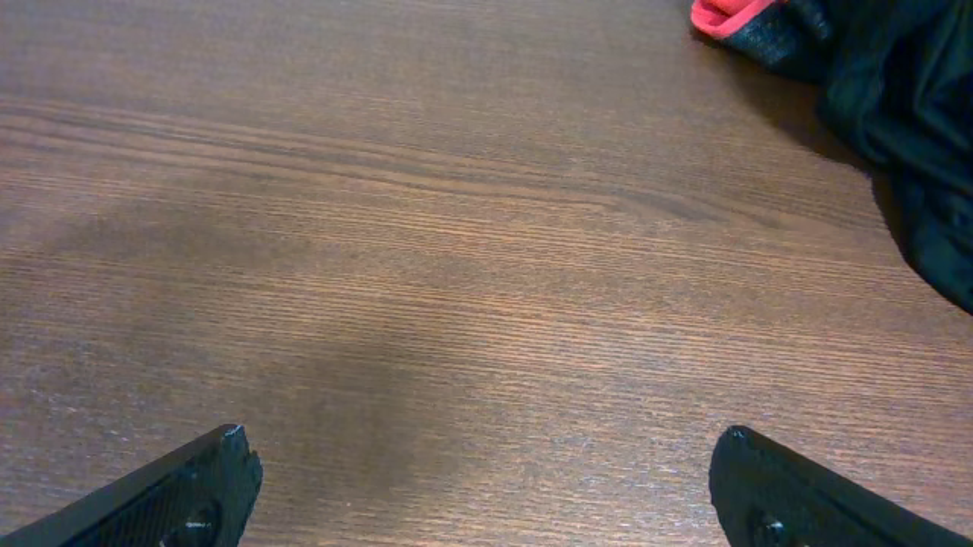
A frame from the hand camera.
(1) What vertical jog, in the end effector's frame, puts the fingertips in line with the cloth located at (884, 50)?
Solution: up by 7.0 cm
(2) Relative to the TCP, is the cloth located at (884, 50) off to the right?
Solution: yep
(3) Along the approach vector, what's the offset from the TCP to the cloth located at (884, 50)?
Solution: ~23.3 cm
